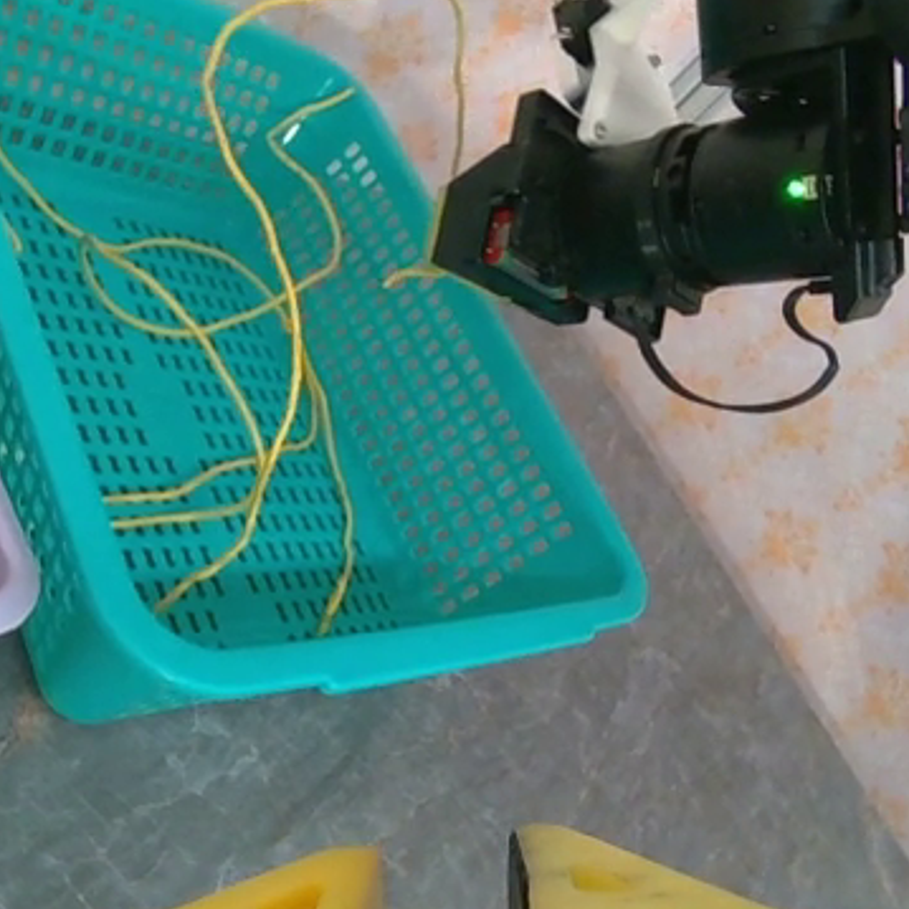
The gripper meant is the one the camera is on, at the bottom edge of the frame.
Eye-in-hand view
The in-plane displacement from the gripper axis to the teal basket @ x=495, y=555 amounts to 0.6 inches right and 5.8 inches down.
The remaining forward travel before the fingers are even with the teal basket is 13.4 inches.
